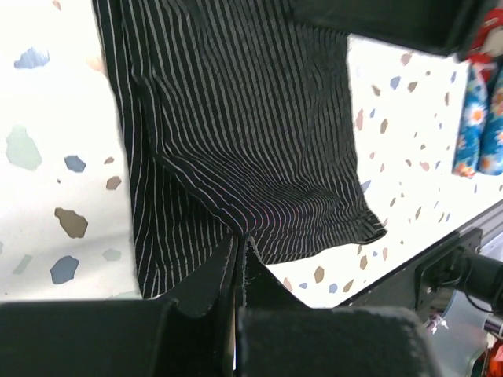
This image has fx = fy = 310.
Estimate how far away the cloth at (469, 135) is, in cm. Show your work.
Actual span ≈ 12.7 cm
Edges: (463, 176), (480, 75)
Span in the image = √((480 - 463)² + (176 - 75)²) = 102 px
Depth = focal length × actual span / span in the image = 310 × 12.7 / 102 = 38.6 cm
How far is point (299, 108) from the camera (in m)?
0.21
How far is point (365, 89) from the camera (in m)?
0.27
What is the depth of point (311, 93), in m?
0.21
